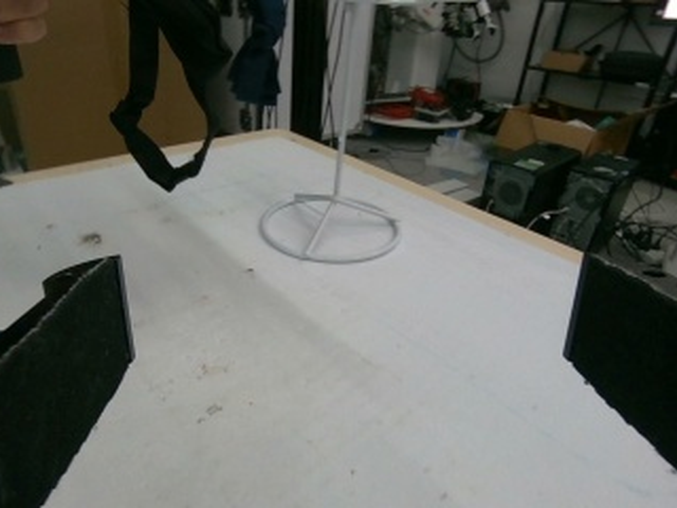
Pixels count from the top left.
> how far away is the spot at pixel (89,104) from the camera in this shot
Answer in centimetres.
179.0 cm
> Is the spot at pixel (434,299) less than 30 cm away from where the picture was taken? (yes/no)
no
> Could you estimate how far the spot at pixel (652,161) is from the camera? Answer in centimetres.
250.9 cm
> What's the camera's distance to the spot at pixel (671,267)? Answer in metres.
1.666 m
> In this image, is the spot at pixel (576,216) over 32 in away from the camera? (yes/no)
yes
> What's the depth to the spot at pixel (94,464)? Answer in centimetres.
21.9 cm
